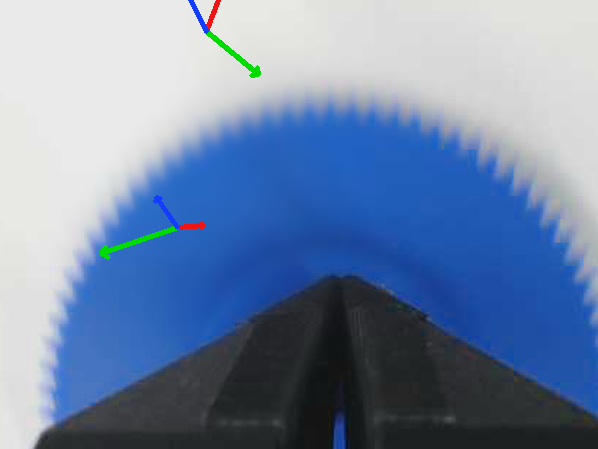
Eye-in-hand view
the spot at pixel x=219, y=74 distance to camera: 23.7 centimetres
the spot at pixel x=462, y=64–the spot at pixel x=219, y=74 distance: 5.9 centimetres
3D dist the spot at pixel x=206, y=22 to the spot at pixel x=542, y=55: 8.3 centimetres
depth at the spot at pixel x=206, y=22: 23.9 centimetres
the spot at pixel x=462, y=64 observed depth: 23.0 centimetres
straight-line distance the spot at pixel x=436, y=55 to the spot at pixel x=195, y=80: 6.0 centimetres
